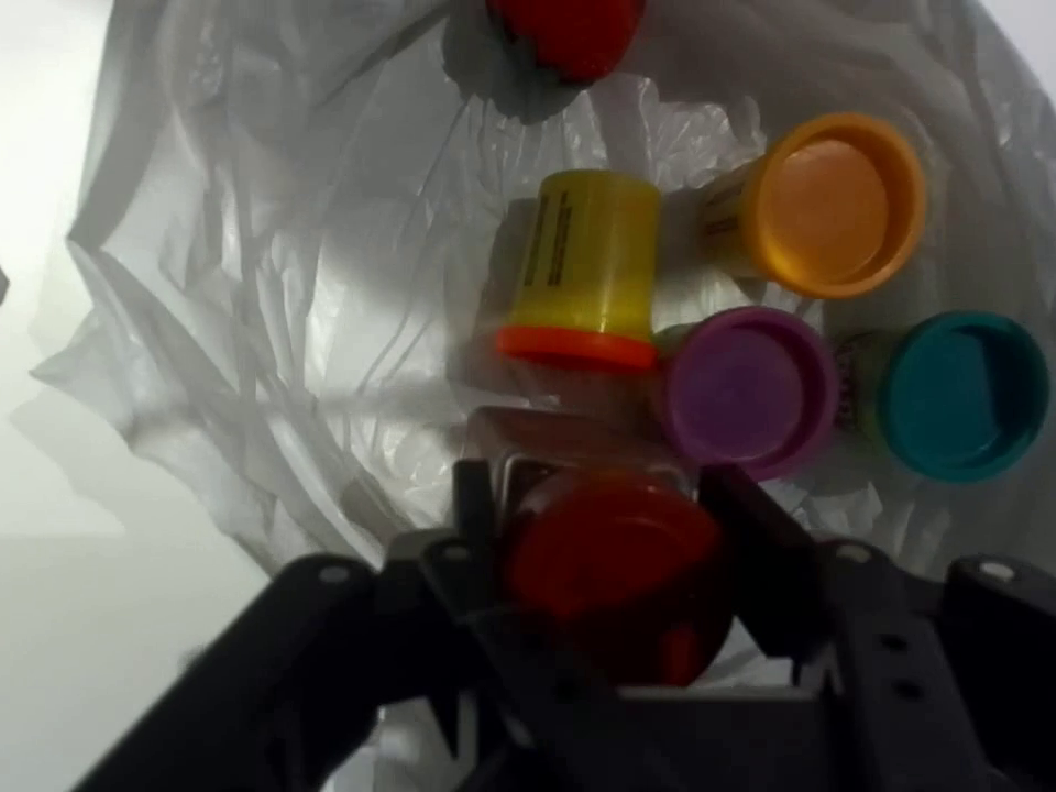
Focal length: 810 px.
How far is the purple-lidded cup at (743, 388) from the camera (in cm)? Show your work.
Real size ≈ 5.1 cm
Endpoints: (664, 368), (834, 411)
Size in the image = √((834 - 664)² + (411 - 368)²) = 175 px
Depth = focal length · real size / size in the image = 810 · 5.1 / 175 = 23.6 cm
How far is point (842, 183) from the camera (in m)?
0.232
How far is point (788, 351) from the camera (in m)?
0.237
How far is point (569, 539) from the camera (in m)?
0.146
